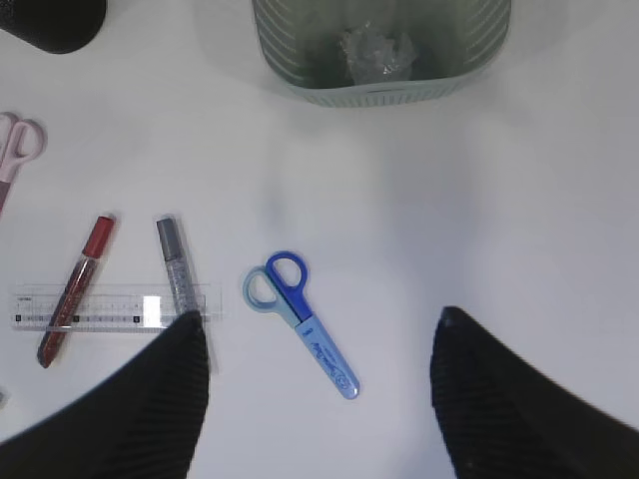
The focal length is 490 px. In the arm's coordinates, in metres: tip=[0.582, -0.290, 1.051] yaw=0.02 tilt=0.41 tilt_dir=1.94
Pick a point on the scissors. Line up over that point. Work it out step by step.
Scissors: pixel (290, 303)
Where the gripper would land: (360, 238)
Gap right in the picture ≈ -0.054 m
Gap up in the picture ≈ -0.050 m
Picture right, in the arm's axes = (cos(yaw), sin(yaw)) = (cos(0.02), sin(0.02)) = (1.000, 0.020)
Picture up, in the arm's axes = (-sin(yaw), cos(yaw)) = (-0.020, 1.000)
Move = gap right · picture right + gap up · picture up = -0.054 · (1.000, 0.020) + (-0.050) · (-0.020, 1.000) = (-0.053, -0.051) m
Goal = tip + move = (0.582, -0.290) + (-0.053, -0.051) = (0.529, -0.341) m
Distance to move = √((-0.053)² + (-0.051)²) = 0.074 m
Lined up already (within 0.02 m)? 0.074 ≥ 0.02, so no
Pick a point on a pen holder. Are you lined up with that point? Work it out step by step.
Pen holder: pixel (56, 25)
Where the gripper would land: (360, 238)
Gap right in the picture ≈ -0.227 m
Gap up in the picture ≈ 0.162 m
Picture right, in the arm's axes = (cos(yaw), sin(yaw)) = (cos(0.02), sin(0.02)) = (1.000, 0.020)
Picture up, in the arm's axes = (-sin(yaw), cos(yaw)) = (-0.020, 1.000)
Move = gap right · picture right + gap up · picture up = -0.227 · (1.000, 0.020) + 0.162 · (-0.020, 1.000) = (-0.230, 0.157) m
Goal = tip + move = (0.582, -0.290) + (-0.230, 0.157) = (0.352, -0.133) m
Distance to move = √((-0.230)² + 0.157²) = 0.278 m
Lined up (within 0.02 m)? 0.278 ≥ 0.02, so no
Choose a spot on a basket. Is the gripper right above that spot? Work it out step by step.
Basket: pixel (462, 34)
Where the gripper would land: (360, 238)
Gap right in the picture ≈ 0.075 m
Gap up in the picture ≈ 0.152 m
Picture right, in the arm's axes = (cos(yaw), sin(yaw)) = (cos(0.02), sin(0.02)) = (1.000, 0.020)
Picture up, in the arm's axes = (-sin(yaw), cos(yaw)) = (-0.020, 1.000)
Move = gap right · picture right + gap up · picture up = 0.075 · (1.000, 0.020) + 0.152 · (-0.020, 1.000) = (0.072, 0.153) m
Goal = tip + move = (0.582, -0.290) + (0.072, 0.153) = (0.654, -0.137) m
Distance to move = √(0.072² + 0.153²) = 0.169 m
Lined up (within 0.02 m)? 0.169 ≥ 0.02, so no
